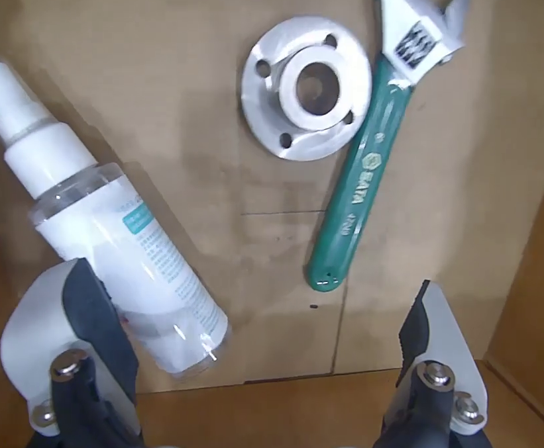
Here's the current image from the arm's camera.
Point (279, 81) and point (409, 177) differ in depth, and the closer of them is point (279, 81).
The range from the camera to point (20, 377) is eight centimetres.
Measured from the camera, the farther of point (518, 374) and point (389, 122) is point (518, 374).
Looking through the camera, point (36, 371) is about eight centimetres away.
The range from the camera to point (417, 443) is six centimetres.
